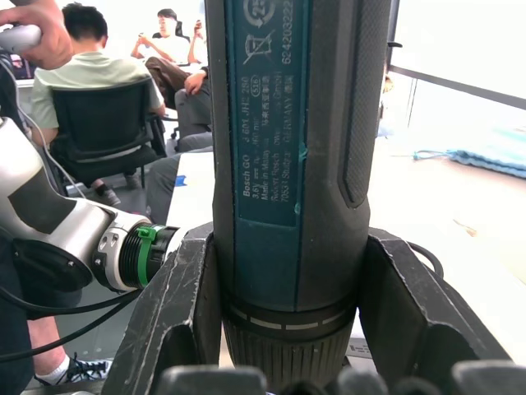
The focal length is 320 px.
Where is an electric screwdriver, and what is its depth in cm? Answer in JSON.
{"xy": [297, 65], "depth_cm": 5.7}
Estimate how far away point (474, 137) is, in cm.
65.4
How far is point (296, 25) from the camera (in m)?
0.055
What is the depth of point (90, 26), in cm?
119.5
